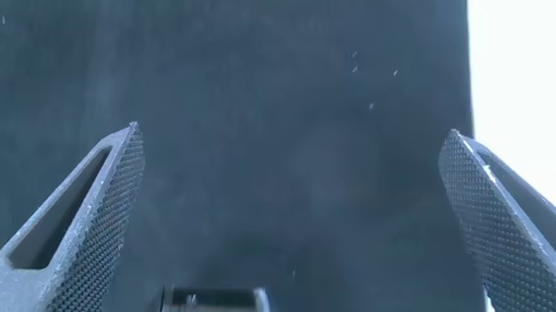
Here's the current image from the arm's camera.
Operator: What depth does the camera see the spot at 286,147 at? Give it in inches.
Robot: 14 in
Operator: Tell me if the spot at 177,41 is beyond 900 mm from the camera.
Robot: no
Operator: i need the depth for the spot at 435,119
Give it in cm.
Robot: 40 cm
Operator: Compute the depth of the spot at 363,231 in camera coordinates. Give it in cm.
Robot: 36 cm
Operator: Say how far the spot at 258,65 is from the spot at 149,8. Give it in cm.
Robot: 11 cm
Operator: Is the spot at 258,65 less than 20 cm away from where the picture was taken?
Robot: no
